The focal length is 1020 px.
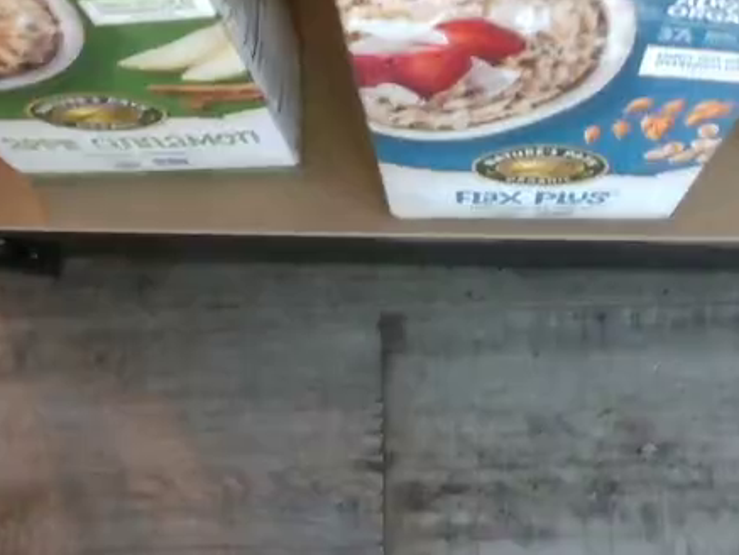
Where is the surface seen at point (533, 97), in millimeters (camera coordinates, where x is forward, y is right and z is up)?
(327, 53, 58)

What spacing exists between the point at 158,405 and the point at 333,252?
12.6cm

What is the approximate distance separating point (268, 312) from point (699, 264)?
0.23 metres

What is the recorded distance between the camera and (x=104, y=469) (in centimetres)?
54.2

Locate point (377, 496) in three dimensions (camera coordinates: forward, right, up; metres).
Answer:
(0.523, 0.004, -0.113)

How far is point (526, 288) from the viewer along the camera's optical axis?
533 mm

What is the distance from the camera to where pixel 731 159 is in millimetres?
457

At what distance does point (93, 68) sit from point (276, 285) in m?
0.21

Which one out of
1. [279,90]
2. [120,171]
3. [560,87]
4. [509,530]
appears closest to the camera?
[560,87]

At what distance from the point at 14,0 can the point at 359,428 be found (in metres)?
0.29

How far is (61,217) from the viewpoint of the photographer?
48.2 centimetres

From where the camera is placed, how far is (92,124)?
1.333 feet

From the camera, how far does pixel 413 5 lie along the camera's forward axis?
274 millimetres

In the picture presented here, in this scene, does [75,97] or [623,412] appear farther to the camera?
[623,412]

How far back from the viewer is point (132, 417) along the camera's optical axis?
0.55 meters

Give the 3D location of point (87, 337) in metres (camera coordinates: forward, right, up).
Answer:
(0.556, -0.149, -0.032)

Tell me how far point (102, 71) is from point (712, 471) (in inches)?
13.66

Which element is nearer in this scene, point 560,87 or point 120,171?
point 560,87

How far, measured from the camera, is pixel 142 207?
1.568ft

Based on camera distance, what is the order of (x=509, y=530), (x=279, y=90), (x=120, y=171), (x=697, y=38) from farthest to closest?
(x=509, y=530) → (x=120, y=171) → (x=279, y=90) → (x=697, y=38)

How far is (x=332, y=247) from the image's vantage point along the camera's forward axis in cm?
49.8

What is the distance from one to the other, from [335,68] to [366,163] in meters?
0.05

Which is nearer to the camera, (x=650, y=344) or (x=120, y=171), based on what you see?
(x=120, y=171)
